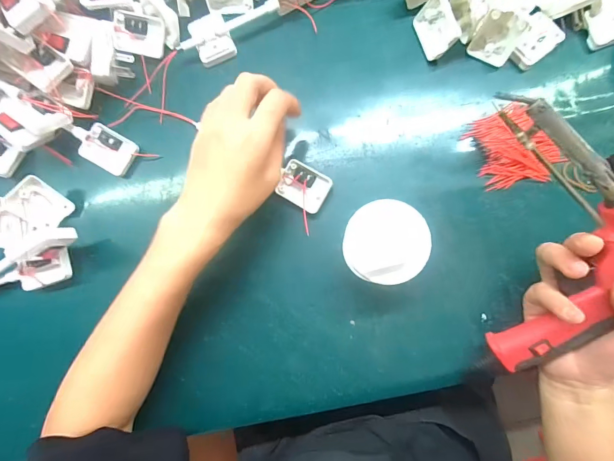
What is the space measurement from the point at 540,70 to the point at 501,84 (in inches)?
1.60

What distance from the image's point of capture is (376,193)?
35.2 centimetres

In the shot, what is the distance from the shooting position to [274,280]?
0.348 m

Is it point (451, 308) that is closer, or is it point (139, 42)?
point (451, 308)

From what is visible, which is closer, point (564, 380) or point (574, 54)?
point (564, 380)

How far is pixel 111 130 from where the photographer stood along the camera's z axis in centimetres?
36.3

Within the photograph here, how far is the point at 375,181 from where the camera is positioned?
0.353m

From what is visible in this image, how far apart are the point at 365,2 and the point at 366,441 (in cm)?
46.1

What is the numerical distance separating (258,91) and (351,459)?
343 mm

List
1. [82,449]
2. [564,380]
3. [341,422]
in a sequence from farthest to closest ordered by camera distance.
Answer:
[341,422] → [564,380] → [82,449]

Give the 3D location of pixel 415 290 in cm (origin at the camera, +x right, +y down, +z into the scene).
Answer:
(10.3, 5.7, 33.8)

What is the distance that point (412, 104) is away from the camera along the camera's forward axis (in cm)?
35.9

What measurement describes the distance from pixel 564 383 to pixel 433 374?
10.1cm

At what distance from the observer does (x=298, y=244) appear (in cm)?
34.7

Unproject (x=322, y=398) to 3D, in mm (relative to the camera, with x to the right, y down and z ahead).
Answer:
(15, 156, 332)

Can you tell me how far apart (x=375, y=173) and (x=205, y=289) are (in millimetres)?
203

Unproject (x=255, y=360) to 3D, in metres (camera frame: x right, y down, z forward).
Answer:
(-0.049, 0.125, 0.342)

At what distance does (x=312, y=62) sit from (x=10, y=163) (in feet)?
1.075

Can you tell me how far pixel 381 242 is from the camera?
0.913ft

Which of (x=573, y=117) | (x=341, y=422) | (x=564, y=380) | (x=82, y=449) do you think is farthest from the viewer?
(x=341, y=422)

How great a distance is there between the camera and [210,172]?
26.1cm

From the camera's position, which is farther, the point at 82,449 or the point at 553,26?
the point at 553,26

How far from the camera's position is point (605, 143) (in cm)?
34.2
